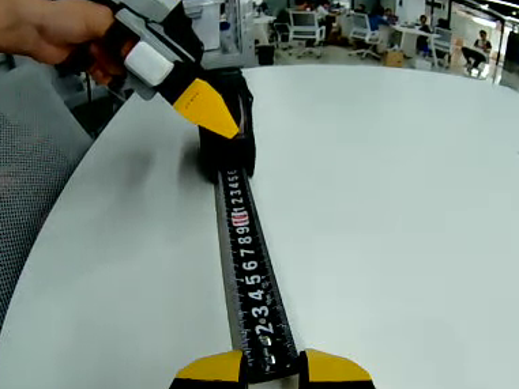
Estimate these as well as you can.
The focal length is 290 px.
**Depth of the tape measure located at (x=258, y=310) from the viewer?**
about 12.9 centimetres

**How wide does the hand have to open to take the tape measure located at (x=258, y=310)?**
about 2.5 centimetres

